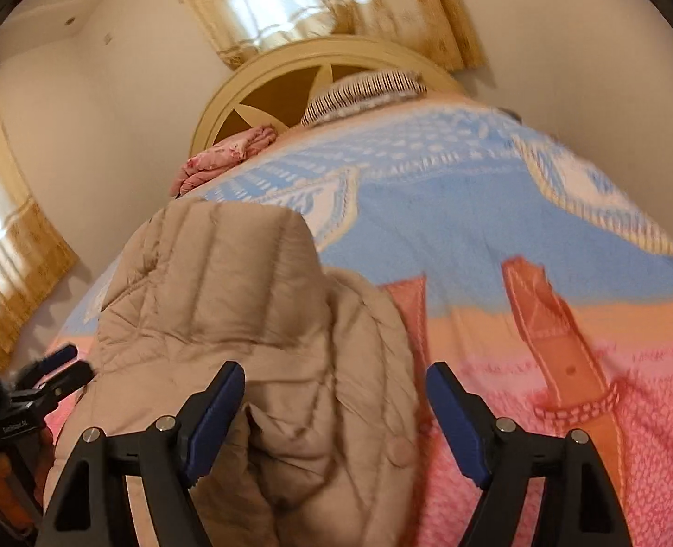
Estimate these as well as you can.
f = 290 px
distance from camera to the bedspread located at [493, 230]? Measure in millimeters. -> 253 mm.
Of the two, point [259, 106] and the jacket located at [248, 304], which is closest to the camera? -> The jacket located at [248, 304].
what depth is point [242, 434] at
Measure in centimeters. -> 9.7 cm.
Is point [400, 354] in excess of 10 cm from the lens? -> Yes.
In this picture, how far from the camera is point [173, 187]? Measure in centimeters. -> 133.7 cm.
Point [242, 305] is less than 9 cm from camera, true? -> No.
